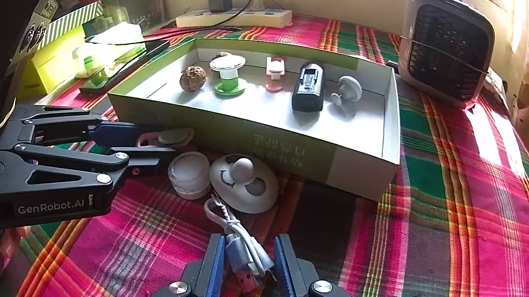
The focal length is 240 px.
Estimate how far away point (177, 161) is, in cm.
15.3
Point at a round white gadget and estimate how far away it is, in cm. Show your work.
Pixel: (243, 180)
Edges: (220, 158), (270, 207)
Size in the image = √((270 - 220)² + (207 - 158)²) = 70 px
Actual size ≈ 4.2 cm
Depth = focal length · actual size / size in the image = 240 · 4.2 / 70 = 14.4 cm
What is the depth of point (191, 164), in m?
0.151
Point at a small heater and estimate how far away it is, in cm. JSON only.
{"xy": [435, 56], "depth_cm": 18.3}
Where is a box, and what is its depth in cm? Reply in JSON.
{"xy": [350, 150], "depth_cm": 12.2}
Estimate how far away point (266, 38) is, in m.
0.341
